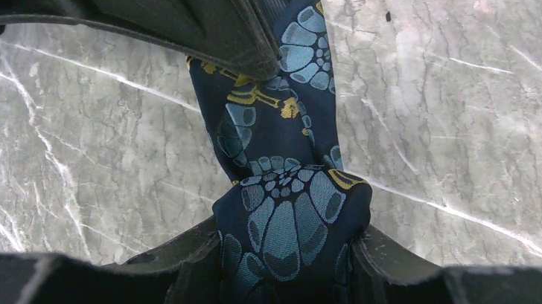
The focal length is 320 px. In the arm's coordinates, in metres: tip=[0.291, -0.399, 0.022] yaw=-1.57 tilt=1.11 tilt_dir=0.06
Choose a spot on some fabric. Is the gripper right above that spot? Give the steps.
Fabric: at (292, 212)
Where the gripper would land: (295, 202)
Gap right in the picture ~ 0.006 m
Gap up in the picture ~ -0.008 m
Picture right, in the arm's axes = (cos(yaw), sin(yaw)) = (cos(-1.57), sin(-1.57)) = (0.001, -1.000)
Picture up, in the arm's axes = (-sin(yaw), cos(yaw)) = (1.000, 0.001)
Move = gap right * picture right + gap up * picture up = 0.006 * (0.001, -1.000) + (-0.008) * (1.000, 0.001) = (-0.008, -0.006) m
New position = tip + move = (0.291, -0.399) + (-0.008, -0.006) = (0.283, -0.405) m
Distance to move = sqrt((-0.008)**2 + (-0.006)**2) = 0.010 m
Lined up (within 0.02 m)? 0.010 < 0.02, so yes
